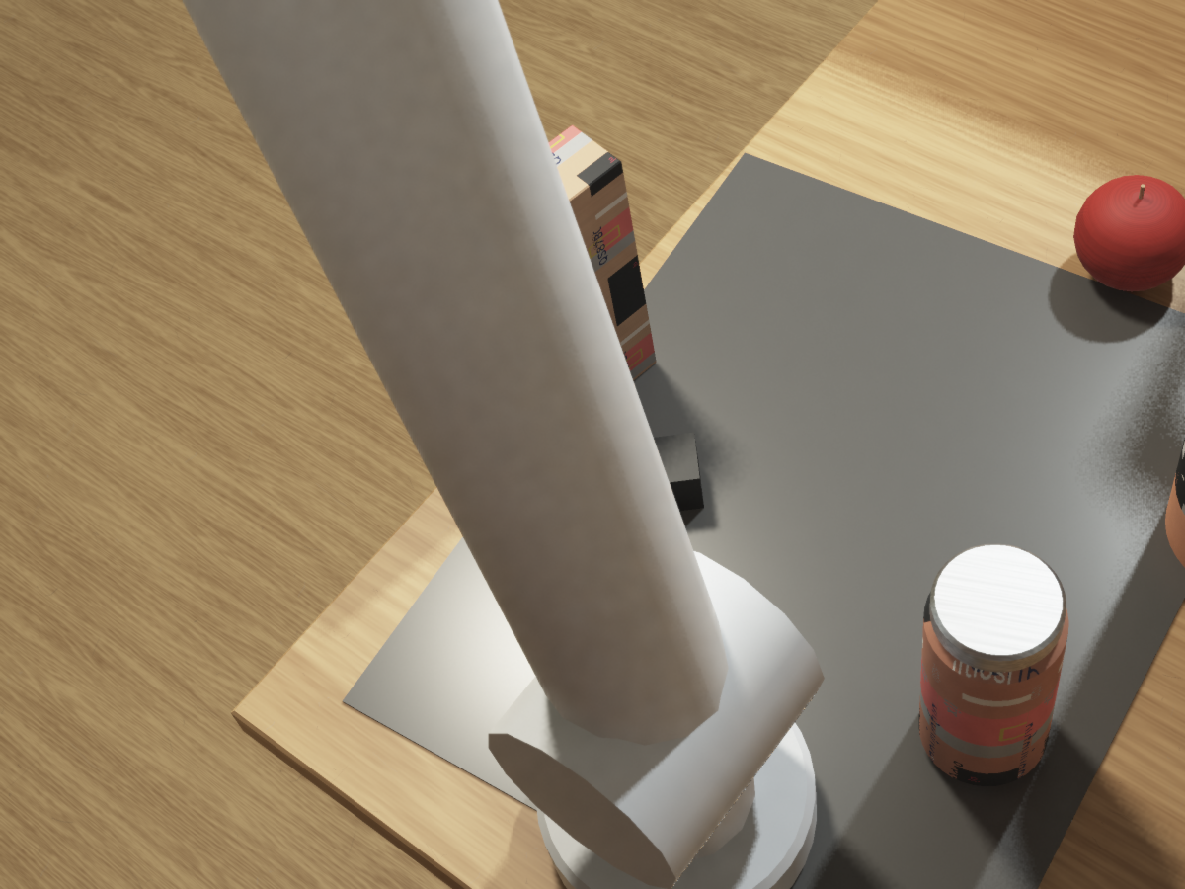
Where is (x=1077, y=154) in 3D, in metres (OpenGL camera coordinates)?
(0.308, 0.184, -1.127)

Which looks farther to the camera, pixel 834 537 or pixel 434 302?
pixel 834 537

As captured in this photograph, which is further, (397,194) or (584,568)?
(584,568)

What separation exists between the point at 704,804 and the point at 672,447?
279mm

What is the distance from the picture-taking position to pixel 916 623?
959 millimetres

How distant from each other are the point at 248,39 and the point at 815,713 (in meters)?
0.57

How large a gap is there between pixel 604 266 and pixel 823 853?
334mm

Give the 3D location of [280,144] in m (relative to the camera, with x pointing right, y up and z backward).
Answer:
(-0.089, 0.086, -0.508)

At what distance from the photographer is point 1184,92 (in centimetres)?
114.4

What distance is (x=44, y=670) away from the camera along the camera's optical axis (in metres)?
1.90

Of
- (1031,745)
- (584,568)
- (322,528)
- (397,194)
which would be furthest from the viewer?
(322,528)

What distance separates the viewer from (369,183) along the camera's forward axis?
0.51 meters

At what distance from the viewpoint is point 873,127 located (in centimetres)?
116.2

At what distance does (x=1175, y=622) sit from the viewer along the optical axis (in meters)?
0.94

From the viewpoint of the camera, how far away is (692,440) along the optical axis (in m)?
1.01

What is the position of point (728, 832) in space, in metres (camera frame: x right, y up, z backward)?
(0.066, -0.188, -0.861)

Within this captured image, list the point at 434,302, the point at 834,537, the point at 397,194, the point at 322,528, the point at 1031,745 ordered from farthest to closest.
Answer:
the point at 322,528
the point at 834,537
the point at 1031,745
the point at 434,302
the point at 397,194

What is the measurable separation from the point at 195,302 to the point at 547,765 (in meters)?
1.49

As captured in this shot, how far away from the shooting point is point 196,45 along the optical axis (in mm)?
2412

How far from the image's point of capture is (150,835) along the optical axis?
5.820ft

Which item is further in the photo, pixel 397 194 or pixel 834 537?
pixel 834 537

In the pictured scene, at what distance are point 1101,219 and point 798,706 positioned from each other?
38.5 centimetres

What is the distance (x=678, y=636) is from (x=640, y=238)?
4.707 feet
